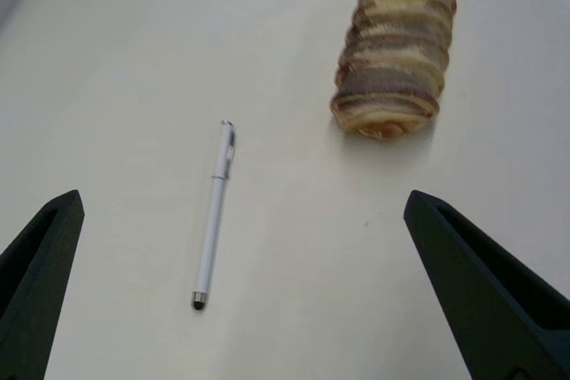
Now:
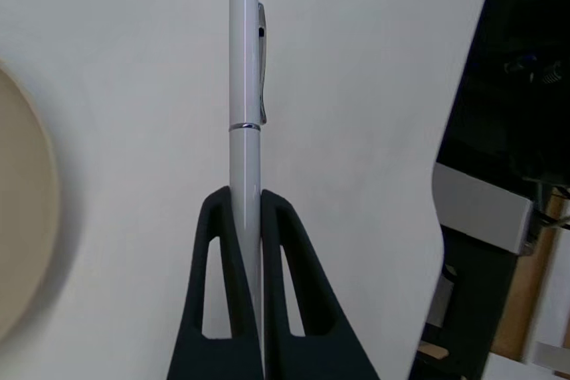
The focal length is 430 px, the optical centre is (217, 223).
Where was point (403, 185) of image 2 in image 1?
out of view
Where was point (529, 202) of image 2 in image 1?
out of view
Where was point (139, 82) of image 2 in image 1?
out of view
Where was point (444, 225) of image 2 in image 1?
out of view
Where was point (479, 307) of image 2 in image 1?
out of view
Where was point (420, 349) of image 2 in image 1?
out of view
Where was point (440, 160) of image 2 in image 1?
out of view
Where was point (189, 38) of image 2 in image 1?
out of view
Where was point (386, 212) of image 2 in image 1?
out of view
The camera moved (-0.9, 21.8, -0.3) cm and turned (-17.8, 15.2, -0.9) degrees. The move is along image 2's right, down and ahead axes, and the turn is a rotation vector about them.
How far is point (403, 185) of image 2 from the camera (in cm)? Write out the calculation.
Match in image 1: out of view, so can't triangulate
Depth by eye ≈ 27.4 cm
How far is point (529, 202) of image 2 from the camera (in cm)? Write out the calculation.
Match in image 1: out of view, so can't triangulate
Depth by eye ≈ 37.0 cm
